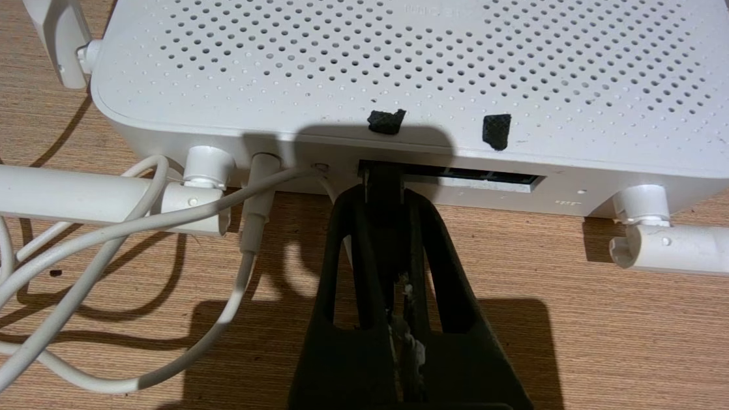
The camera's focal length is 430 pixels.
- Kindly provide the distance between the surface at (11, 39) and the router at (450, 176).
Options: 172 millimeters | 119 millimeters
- 172 millimeters
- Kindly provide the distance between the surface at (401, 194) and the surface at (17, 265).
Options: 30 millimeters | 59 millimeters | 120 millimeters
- 120 millimeters
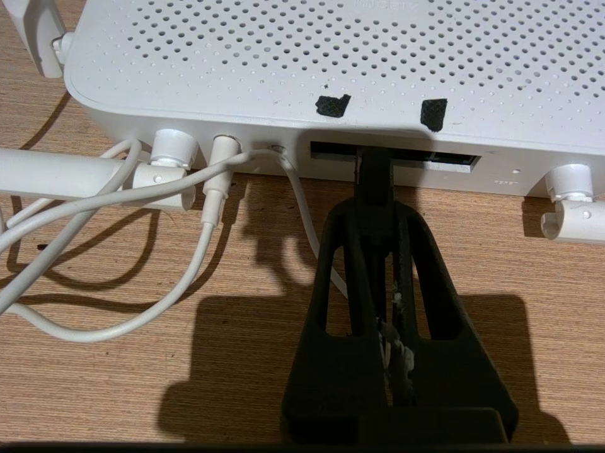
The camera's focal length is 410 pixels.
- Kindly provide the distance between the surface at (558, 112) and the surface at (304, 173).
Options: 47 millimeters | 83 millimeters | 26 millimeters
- 83 millimeters
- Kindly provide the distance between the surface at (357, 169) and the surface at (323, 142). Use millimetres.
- 14 millimeters
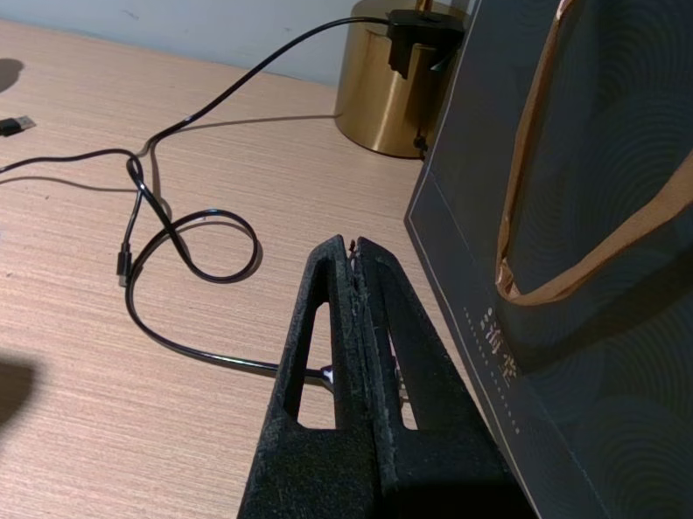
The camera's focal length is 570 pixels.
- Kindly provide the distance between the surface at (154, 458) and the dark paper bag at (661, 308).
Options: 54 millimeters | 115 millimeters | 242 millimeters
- 242 millimeters
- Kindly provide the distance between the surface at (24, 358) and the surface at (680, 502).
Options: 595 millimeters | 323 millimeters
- 323 millimeters
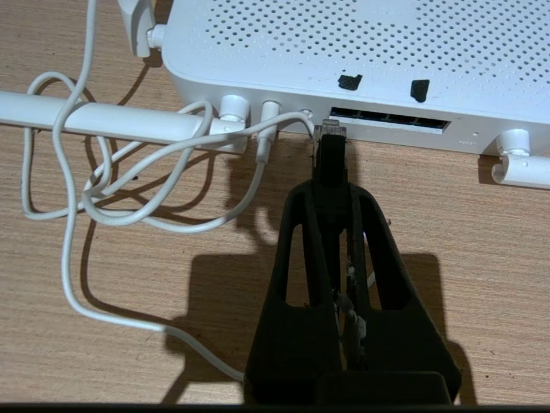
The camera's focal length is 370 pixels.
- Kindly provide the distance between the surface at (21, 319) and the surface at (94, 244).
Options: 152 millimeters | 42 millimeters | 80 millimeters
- 42 millimeters
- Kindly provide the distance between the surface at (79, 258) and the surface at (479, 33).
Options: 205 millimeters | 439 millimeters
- 205 millimeters
